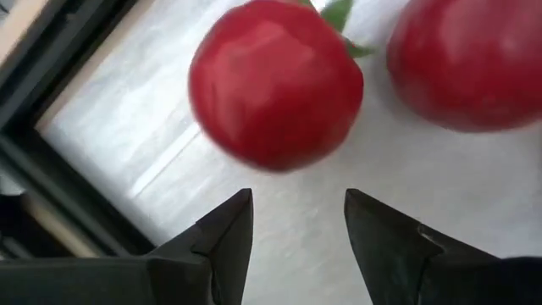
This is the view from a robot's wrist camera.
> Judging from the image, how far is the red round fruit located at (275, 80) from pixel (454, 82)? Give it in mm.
Roughly 65 mm.
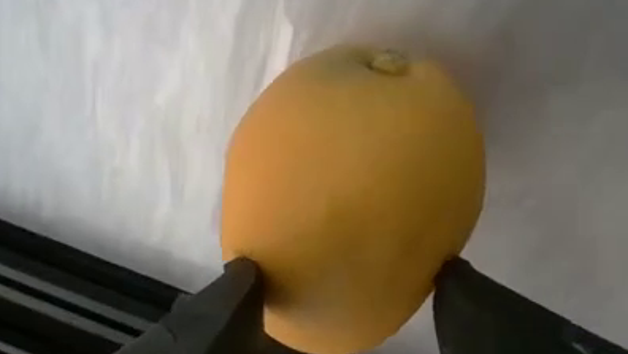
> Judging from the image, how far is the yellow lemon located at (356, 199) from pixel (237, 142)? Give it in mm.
Roughly 31 mm.
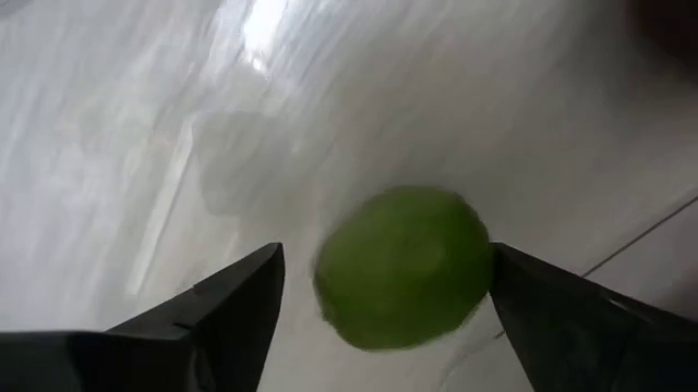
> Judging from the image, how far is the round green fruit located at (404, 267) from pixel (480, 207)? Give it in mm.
Roughly 46 mm.
